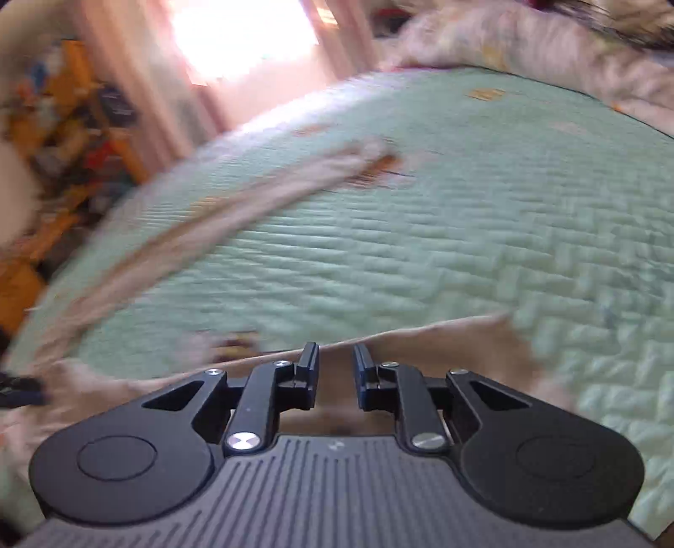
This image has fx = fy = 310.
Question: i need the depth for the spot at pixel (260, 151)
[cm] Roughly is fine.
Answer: 75cm

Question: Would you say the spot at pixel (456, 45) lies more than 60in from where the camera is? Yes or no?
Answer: no

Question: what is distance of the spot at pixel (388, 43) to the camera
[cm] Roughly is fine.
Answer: 181cm

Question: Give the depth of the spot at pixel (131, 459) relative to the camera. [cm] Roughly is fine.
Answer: 4cm

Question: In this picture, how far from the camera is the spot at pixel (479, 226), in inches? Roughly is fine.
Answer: 8in

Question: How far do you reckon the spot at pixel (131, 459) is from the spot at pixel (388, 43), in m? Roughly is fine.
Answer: 2.49m

